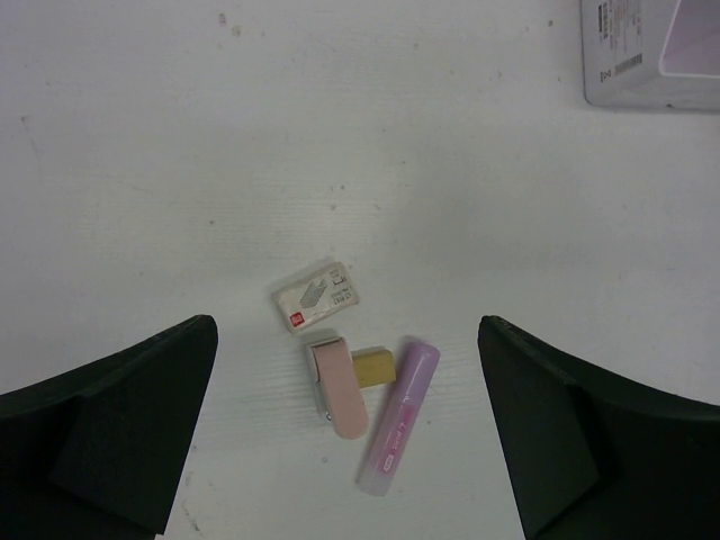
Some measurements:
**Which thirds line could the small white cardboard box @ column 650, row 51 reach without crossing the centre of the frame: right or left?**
right

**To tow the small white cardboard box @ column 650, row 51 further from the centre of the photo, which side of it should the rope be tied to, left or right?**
right

